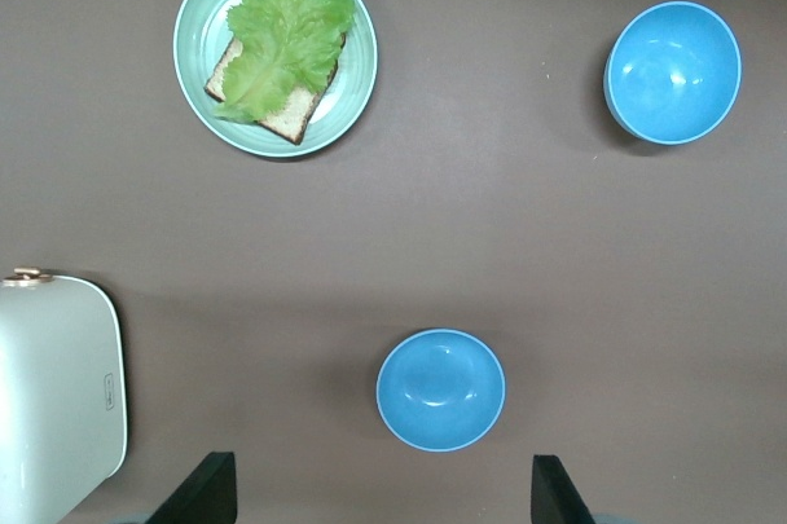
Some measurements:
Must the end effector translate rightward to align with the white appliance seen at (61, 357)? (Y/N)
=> N.
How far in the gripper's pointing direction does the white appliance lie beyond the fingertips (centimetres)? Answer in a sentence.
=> The along-axis distance from the fingertips to the white appliance works out to 27.5 cm.
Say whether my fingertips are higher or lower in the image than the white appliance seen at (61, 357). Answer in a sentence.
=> The fingertips are lower in the image.
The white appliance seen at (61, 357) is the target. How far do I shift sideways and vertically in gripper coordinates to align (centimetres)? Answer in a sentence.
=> In the gripper's own frame, pointing the fingers straight at the white appliance seen at (61, 357) calls for a shift of 30.7 cm left and 3.5 cm down.
